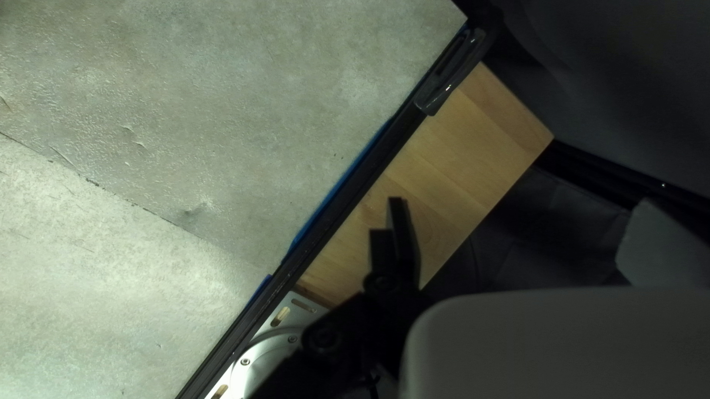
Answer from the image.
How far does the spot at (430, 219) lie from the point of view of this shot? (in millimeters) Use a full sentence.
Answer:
The camera is separated from the spot at (430, 219) by 418 mm.
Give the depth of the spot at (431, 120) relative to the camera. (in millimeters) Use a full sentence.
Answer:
The z-distance from the camera to the spot at (431, 120) is 378 mm.
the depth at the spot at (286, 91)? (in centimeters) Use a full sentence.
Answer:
The camera sees the spot at (286, 91) at a depth of 33.8 cm.
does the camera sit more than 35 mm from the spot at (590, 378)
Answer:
yes
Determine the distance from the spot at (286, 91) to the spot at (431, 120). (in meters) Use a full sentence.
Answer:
Measured point to point, the spot at (286, 91) and the spot at (431, 120) are 0.139 m apart.
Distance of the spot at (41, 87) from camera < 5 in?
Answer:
no
